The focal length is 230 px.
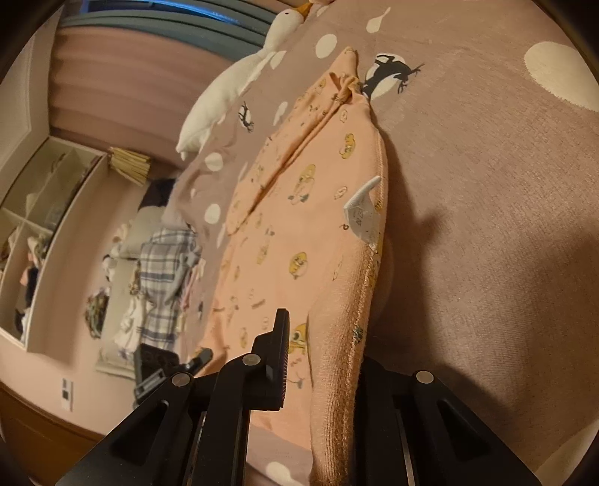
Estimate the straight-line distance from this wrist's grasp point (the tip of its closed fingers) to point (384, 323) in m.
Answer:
0.049

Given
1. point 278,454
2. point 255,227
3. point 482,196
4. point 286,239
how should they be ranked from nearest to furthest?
1. point 482,196
2. point 278,454
3. point 286,239
4. point 255,227

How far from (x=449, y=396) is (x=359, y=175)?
0.429 feet

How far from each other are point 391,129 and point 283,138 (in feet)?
0.808

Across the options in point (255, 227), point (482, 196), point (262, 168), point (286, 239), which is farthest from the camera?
point (262, 168)

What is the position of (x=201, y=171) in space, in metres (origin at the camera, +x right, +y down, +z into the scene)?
(-0.334, -0.291, 0.703)

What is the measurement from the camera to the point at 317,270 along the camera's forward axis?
0.158m

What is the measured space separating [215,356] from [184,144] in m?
0.812

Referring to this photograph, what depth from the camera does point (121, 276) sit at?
112.0cm

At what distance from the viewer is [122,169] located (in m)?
1.315

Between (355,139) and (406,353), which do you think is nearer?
(406,353)

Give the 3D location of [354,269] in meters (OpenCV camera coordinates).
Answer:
(0.023, 0.005, 0.093)

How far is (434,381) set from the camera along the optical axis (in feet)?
0.206

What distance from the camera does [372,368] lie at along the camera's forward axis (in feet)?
0.248

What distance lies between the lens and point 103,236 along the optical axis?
1.208 metres

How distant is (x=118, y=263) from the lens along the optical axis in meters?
1.178

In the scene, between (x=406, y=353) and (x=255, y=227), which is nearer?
(x=406, y=353)

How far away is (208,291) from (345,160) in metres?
0.448

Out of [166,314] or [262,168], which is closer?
[262,168]

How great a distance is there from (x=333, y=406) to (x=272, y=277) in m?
0.162

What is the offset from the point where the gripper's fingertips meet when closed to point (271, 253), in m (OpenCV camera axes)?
(-0.030, -0.040, 0.108)

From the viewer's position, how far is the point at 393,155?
123 millimetres

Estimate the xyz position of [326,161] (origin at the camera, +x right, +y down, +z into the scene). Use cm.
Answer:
(2.4, -8.5, 19.4)

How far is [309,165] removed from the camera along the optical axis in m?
0.222

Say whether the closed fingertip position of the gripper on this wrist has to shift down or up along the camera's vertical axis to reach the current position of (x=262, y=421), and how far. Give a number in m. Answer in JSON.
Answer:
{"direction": "down", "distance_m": 0.095}

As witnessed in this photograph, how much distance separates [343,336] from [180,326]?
903 millimetres

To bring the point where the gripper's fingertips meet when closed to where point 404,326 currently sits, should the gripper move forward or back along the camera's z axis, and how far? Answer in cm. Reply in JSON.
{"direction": "back", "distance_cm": 3.9}
